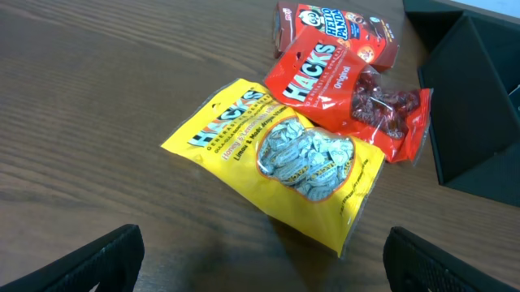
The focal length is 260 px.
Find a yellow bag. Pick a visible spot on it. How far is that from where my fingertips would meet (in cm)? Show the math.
Where the fingertips would meet: pixel (259, 239), depth: about 9.5 cm
Yellow bag: pixel (302, 170), depth: about 18.9 cm
Ahead = object depth - fingertip depth = 18.9 - 9.5 = 9.4 cm
Right of the fingertips: about 3.0 cm
Down from the fingertips: about -1.6 cm
Distance = sqrt(ahead^2 + right^2 + down^2) = sqrt(9.4^2 + 3.0^2 + (-1.6)^2) = 10.0 cm
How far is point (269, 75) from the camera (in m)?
0.246
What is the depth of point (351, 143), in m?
0.214
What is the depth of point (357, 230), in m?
0.211
